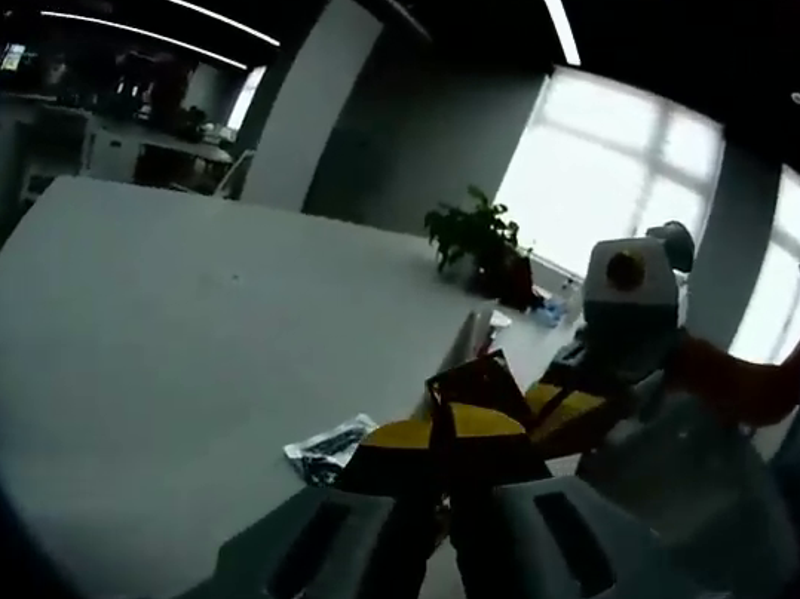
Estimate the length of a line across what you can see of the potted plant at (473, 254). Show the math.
True size ≈ 30.0 cm
Endpoints: (438, 265), (516, 242)
Size in the image = √((516 - 438)² + (265 - 242)²) = 81 px
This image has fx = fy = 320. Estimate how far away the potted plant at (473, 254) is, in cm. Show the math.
Depth = focal length · true size / size in the image = 320 · 30.0 / 81 = 118.5 cm
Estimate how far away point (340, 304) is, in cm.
58.6
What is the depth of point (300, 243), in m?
0.819
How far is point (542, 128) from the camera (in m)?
2.516
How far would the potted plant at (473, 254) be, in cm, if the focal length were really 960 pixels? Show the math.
Depth = focal length · true size / size in the image = 960 · 30.0 / 81 = 355.6 cm
